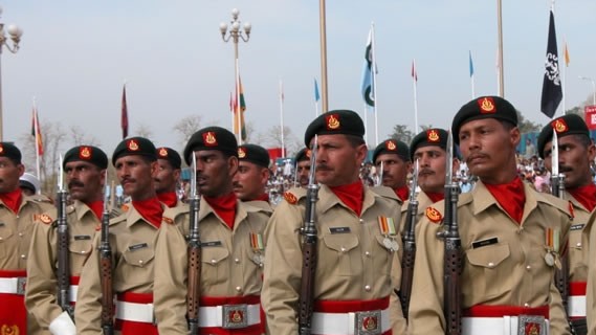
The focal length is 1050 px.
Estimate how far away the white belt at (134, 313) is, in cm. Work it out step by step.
Endpoints: (115, 312), (153, 314)
Physical size ≈ 23.8 cm
Apparent size = √((153 − 115)² + (314 − 312)²) = 38 px
Distance from the camera = focal length × physical size ÷ apparent size = 1050 × 23.8 ÷ 38 = 657.6 cm
